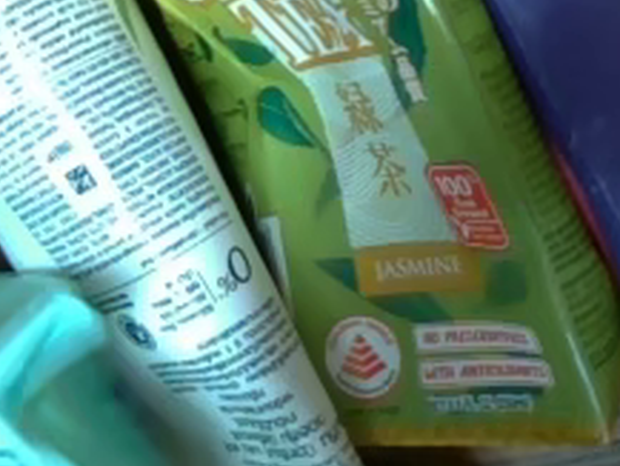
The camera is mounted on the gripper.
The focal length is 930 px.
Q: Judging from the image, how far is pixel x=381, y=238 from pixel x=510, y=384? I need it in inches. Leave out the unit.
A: 1.3
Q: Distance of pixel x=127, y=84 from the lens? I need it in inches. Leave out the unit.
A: 5.9
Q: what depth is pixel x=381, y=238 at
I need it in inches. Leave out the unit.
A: 6.1
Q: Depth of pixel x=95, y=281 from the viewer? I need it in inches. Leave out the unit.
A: 6.1
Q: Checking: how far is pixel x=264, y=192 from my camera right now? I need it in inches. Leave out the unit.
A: 6.5
